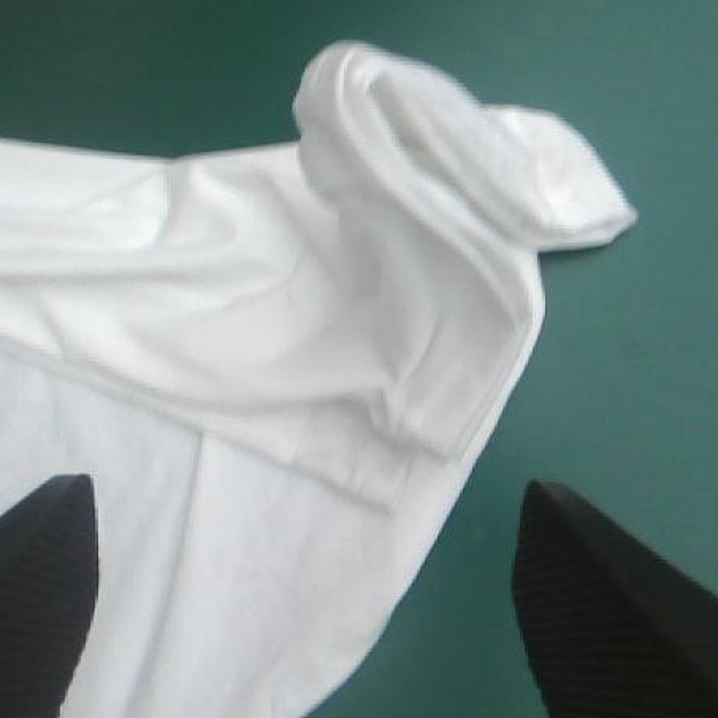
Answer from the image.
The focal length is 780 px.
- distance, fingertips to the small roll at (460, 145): 25.5 cm
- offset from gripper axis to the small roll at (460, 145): 6.8 cm right, then 2.7 cm up
